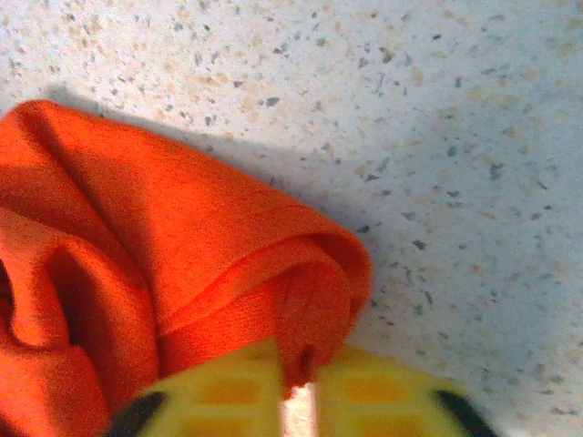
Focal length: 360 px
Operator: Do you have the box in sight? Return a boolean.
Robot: false
Operator: How far does the camera sit from the shirt at (310, 300), in inches?
Robot: 3.3
